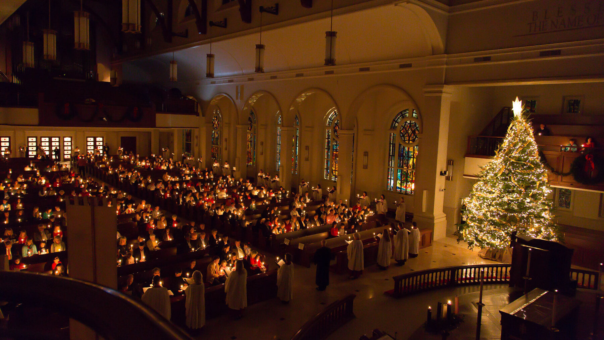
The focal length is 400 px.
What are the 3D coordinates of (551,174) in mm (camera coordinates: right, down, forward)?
(7747, 135, 12500)

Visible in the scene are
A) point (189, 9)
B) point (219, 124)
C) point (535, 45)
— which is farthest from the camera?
point (219, 124)

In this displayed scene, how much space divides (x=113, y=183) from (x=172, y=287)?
14988mm

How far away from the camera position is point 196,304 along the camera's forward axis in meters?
7.88

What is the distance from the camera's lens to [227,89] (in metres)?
24.8

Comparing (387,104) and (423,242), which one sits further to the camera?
(387,104)

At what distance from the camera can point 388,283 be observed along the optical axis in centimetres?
1057

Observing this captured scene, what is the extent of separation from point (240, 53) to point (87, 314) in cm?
2168

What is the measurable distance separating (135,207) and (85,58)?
2047cm

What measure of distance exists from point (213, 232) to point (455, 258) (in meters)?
7.52

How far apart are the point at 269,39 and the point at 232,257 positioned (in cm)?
1173

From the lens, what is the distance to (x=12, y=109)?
18.5m

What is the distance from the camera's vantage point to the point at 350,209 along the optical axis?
16.7m

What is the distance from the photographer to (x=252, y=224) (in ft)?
46.2

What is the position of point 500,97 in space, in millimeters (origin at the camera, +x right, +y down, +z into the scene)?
(7712, -2816, 15641)

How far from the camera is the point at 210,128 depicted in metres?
27.4

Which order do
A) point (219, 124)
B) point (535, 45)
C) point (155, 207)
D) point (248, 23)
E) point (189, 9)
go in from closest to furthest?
point (535, 45) < point (155, 207) < point (248, 23) < point (189, 9) < point (219, 124)

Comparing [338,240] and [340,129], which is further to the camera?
[340,129]

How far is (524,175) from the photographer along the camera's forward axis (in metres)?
11.0

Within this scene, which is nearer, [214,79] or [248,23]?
[248,23]

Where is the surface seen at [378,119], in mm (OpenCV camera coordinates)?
(3673, -2395, 19281)

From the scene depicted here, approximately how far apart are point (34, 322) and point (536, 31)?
1419cm

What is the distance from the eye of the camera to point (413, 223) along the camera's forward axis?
12.9 m
